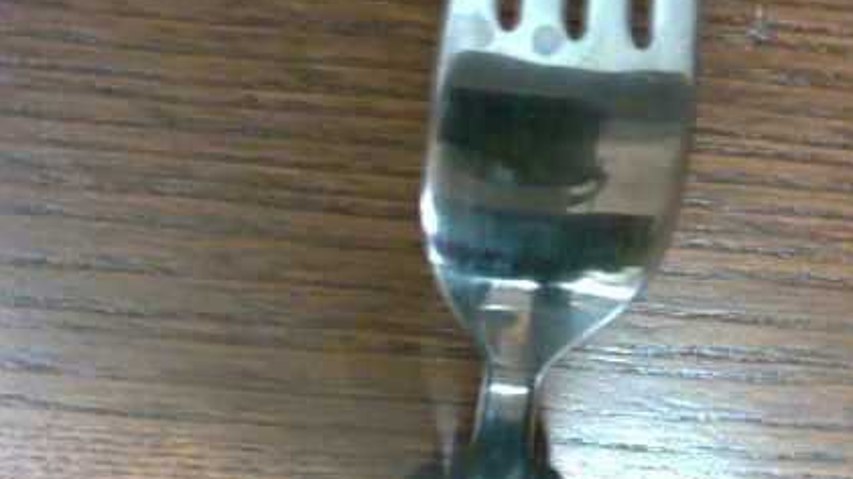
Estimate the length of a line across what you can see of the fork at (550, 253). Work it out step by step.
Actual span ≈ 2.9 cm
Opposite edges: (426, 239), (656, 266)
Span in pixels = √((656 - 426)² + (266 - 239)²) = 232 px
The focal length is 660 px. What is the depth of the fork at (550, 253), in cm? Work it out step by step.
Distance from the camera = focal length × actual span / span in pixels = 660 × 2.9 / 232 = 8.2 cm
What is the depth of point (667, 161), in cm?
8.0
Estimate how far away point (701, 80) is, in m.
0.080
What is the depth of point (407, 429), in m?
0.094
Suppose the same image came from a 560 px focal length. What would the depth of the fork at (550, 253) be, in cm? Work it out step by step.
Distance from the camera = focal length × actual span / span in pixels = 560 × 2.9 / 232 = 7.0 cm
